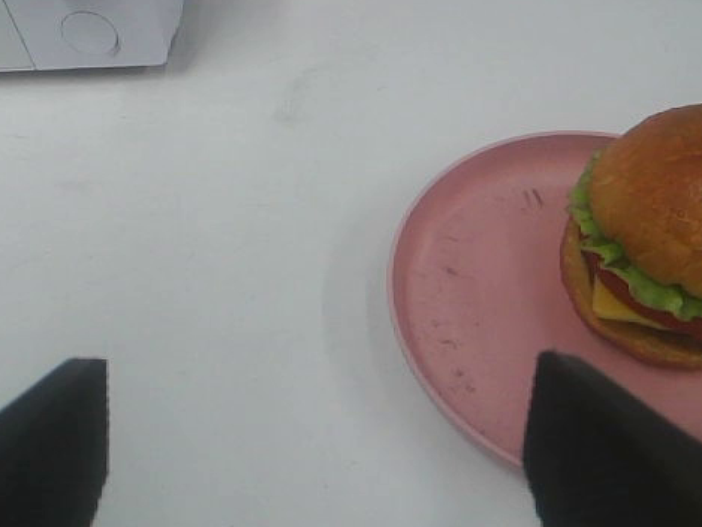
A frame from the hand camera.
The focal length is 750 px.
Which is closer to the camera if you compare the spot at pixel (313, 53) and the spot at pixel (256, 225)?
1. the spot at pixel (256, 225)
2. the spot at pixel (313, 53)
1. the spot at pixel (256, 225)

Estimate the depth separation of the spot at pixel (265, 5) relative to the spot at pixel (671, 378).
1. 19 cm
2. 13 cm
1. 19 cm

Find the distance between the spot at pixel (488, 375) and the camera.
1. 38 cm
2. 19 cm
1. 38 cm

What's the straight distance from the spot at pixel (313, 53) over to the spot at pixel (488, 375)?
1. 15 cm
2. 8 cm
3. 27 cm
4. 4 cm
3. 27 cm

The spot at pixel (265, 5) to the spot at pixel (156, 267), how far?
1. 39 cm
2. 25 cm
2. 25 cm

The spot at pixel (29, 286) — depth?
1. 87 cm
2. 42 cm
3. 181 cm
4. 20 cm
2. 42 cm

